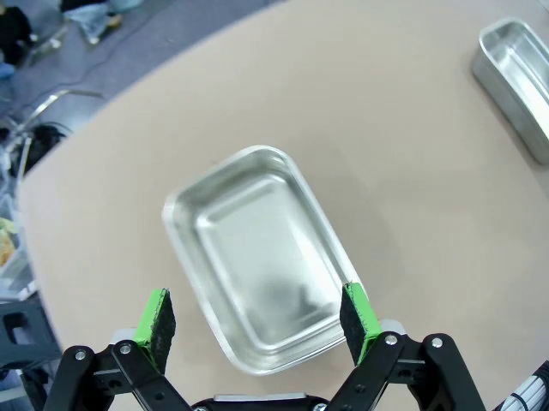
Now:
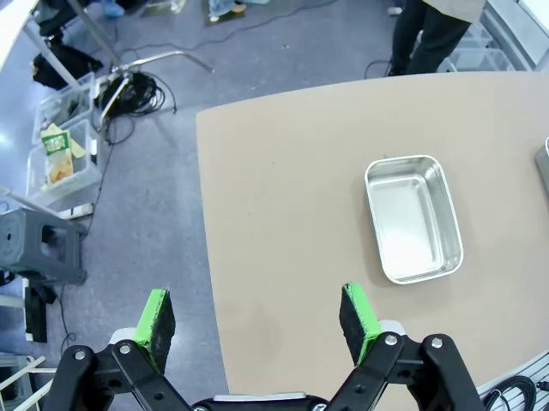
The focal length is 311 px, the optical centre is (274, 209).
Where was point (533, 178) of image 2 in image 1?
[476, 103]
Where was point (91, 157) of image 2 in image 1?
[22, 229]
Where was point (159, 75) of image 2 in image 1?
[59, 120]
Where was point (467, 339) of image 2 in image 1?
hidden
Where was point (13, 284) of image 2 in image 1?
[9, 376]
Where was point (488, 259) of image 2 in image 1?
[430, 264]
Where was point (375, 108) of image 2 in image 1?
[193, 94]
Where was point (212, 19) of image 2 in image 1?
[92, 42]
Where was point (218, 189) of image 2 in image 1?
[50, 278]
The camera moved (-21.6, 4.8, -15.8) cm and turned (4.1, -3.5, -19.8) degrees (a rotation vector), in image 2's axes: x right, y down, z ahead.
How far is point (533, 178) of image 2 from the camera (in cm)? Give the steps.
Same point in image 1: (476, 103)
Lens distortion: too large to triangulate
Estimated depth ≈ 46.2 cm
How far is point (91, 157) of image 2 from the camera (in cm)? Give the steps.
Same point in image 1: (22, 229)
Lens distortion: too large to triangulate
Estimated depth ≈ 152.5 cm
